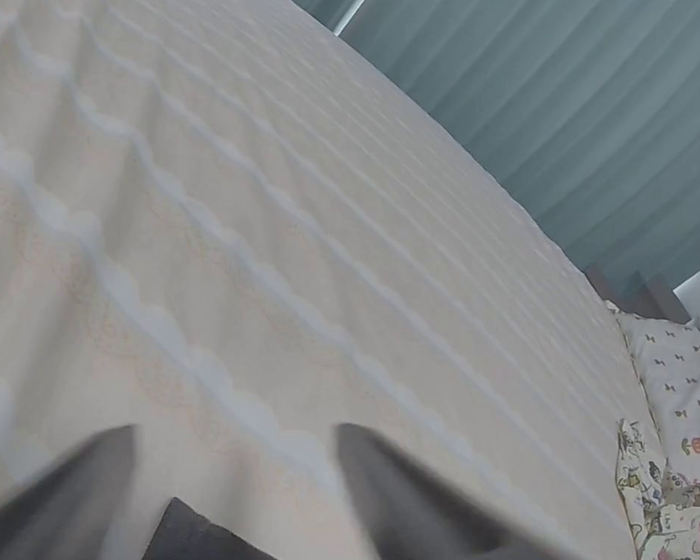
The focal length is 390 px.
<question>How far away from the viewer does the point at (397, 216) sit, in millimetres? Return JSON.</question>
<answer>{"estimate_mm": 414}</answer>
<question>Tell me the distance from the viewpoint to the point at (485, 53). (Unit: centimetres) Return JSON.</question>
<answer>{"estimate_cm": 124.6}</answer>
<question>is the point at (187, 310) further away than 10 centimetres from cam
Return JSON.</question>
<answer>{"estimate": true}</answer>
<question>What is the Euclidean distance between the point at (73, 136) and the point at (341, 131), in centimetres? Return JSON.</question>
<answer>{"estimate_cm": 34.6}</answer>
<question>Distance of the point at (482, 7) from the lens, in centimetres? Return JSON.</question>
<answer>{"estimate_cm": 116.0}</answer>
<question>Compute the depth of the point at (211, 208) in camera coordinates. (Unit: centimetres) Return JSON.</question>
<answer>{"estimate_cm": 21.8}</answer>
